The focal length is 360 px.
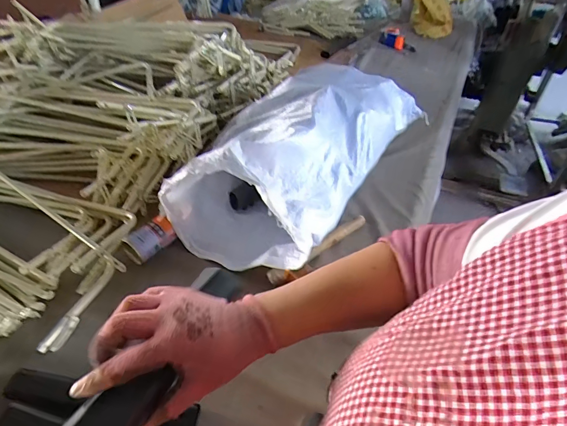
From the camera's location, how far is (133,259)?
780mm

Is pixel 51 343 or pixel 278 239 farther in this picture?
pixel 278 239

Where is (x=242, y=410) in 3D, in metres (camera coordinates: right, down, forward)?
(-0.068, 0.328, 0.595)

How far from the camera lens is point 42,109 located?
1.076 m

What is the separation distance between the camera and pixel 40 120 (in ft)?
3.496

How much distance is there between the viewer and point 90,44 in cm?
123.0

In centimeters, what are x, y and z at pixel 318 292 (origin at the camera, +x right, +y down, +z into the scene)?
(3.5, 7.9, 35.5)

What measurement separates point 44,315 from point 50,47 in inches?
36.56

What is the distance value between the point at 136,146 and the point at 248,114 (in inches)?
12.22

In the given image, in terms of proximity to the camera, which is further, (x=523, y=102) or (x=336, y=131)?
(x=523, y=102)

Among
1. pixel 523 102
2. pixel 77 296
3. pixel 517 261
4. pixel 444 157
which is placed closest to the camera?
pixel 517 261

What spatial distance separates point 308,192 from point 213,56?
0.554 meters

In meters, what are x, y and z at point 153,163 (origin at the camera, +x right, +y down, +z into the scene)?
(-0.341, -0.129, 0.941)

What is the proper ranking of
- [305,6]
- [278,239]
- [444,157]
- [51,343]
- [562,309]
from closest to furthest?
[562,309] → [51,343] → [278,239] → [444,157] → [305,6]

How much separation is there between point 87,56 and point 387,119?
3.536 feet

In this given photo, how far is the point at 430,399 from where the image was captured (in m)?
0.206

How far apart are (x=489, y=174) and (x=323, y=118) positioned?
6.325ft

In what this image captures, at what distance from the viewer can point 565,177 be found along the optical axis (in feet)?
6.914

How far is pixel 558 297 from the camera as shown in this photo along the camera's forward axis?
0.198m

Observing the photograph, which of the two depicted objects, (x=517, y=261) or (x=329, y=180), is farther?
(x=329, y=180)

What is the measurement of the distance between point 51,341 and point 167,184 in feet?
1.181

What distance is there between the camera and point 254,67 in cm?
110.9

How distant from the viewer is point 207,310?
0.329 meters
